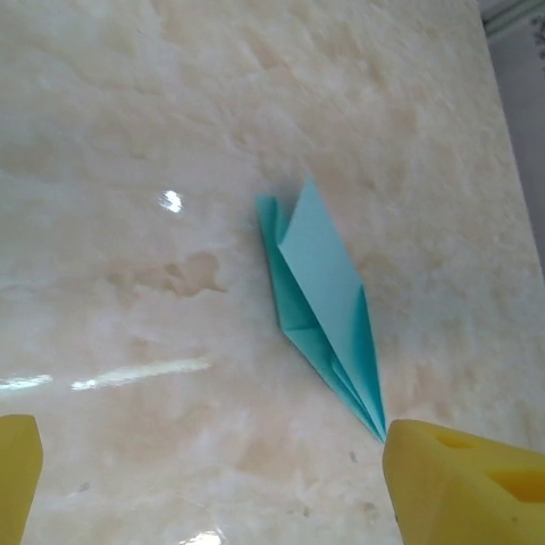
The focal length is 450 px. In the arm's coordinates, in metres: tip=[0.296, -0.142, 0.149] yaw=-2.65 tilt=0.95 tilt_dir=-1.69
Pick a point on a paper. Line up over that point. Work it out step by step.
Paper: pixel (321, 305)
Going straight down, the gripper lands at: (16, 418)
Gap right in the picture: about 0.186 m
Gap up in the picture: about 0.073 m
Picture right, in the arm's axes = (cos(yaw), sin(yaw)) = (cos(-2.65), sin(-2.65)) = (-0.882, -0.472)
Picture up, in the arm's axes = (-sin(yaw), cos(yaw)) = (0.472, -0.882)
Move = gap right * picture right + gap up * picture up = 0.186 * (-0.882, -0.472) + 0.073 * (0.472, -0.882) = (-0.130, -0.152) m
New position = tip + move = (0.296, -0.142) + (-0.130, -0.152) = (0.166, -0.294) m
Distance to move = sqrt((-0.130)^2 + (-0.152)^2) = 0.200 m
Already lined up (within 0.02 m)? 0.200 >= 0.02, so no
